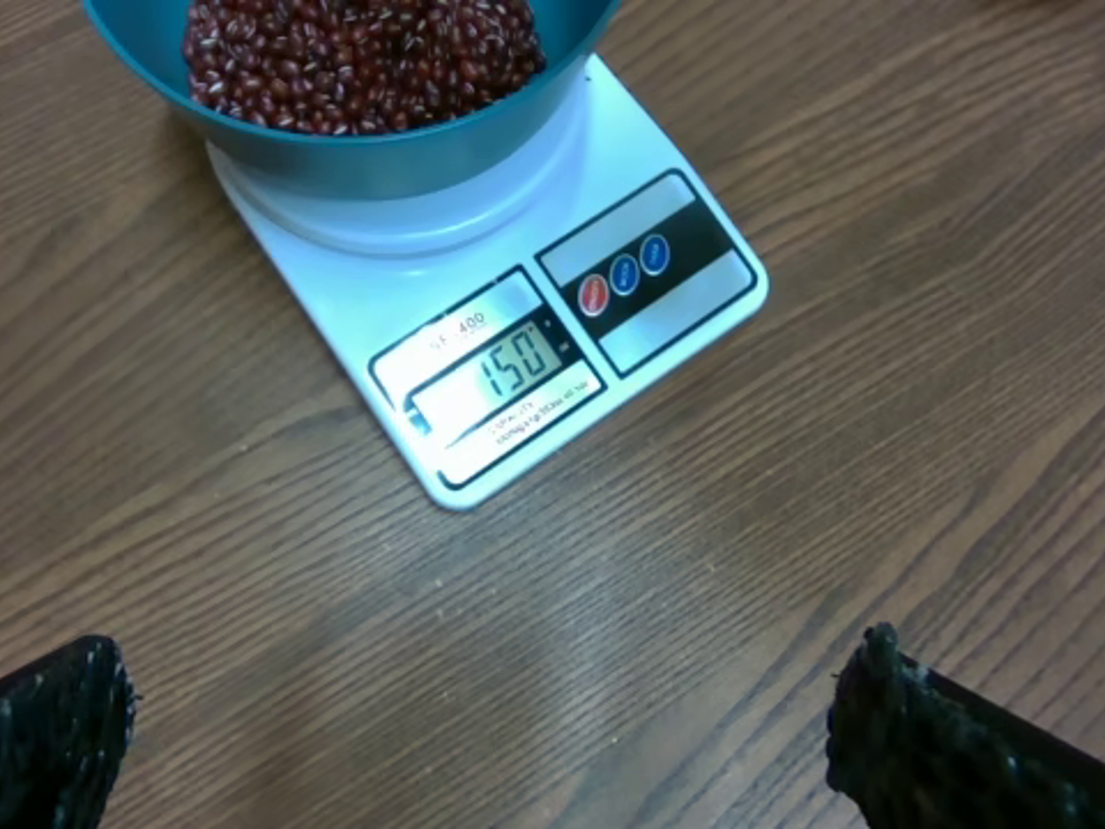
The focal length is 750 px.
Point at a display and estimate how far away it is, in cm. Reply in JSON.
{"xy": [516, 360], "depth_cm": 26.8}
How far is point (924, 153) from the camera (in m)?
0.32
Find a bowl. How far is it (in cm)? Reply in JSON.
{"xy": [397, 164], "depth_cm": 21.3}
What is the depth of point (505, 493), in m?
0.27
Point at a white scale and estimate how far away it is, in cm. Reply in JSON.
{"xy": [509, 295], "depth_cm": 27.1}
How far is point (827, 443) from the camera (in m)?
0.28
